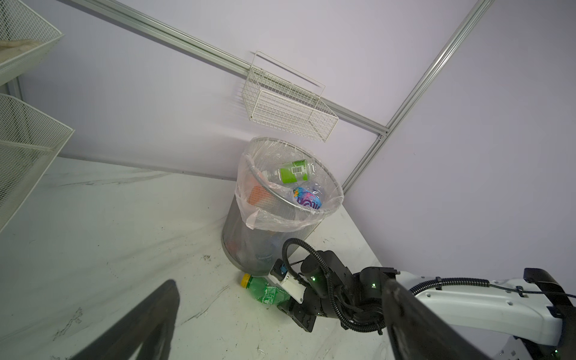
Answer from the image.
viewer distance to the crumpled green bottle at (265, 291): 50.3 centimeters
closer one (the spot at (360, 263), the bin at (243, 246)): the bin at (243, 246)
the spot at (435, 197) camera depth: 77.3 centimeters
